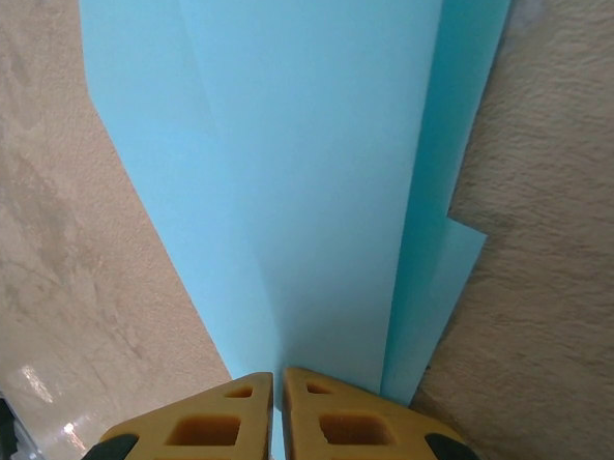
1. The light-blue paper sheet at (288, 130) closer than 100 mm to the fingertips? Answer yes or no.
Yes.
